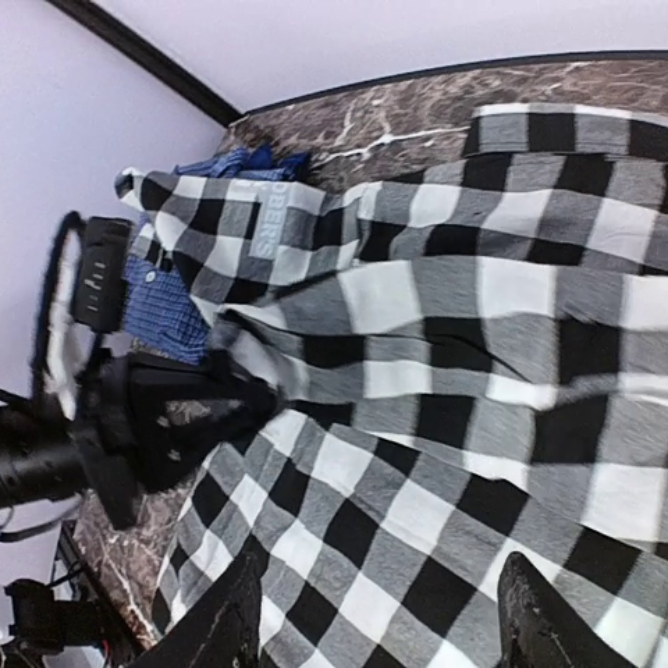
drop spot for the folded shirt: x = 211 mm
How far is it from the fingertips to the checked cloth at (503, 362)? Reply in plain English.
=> The fingertips are 19.5 cm from the checked cloth at (503, 362).
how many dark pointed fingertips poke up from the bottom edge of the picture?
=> there are two of them.
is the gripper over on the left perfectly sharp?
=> no, it looks a bit blurry, like it was moving.
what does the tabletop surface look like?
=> it's a brown marble look with white veins running through it.
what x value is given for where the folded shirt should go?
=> the x value given is 211 mm.
